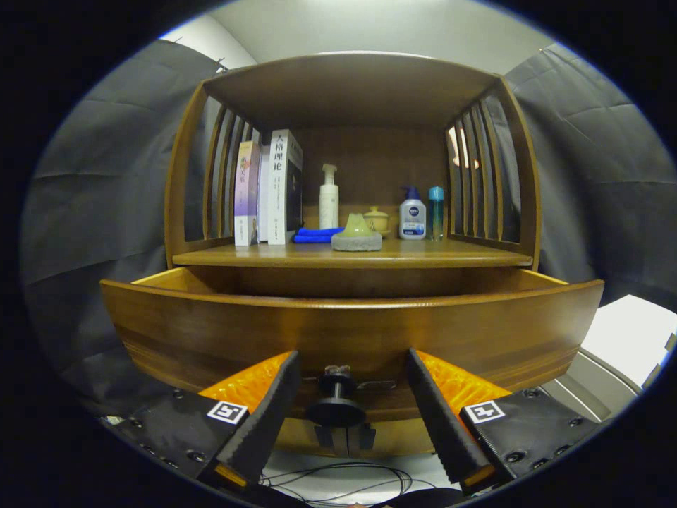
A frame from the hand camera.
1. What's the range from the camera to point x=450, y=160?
516 millimeters.
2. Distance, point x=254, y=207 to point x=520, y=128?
498 millimeters.
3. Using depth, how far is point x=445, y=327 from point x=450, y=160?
565 millimeters.
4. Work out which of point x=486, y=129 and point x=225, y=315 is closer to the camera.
Point x=225, y=315.
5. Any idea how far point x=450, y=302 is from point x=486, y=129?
416 millimeters.
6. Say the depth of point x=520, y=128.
209 millimeters.
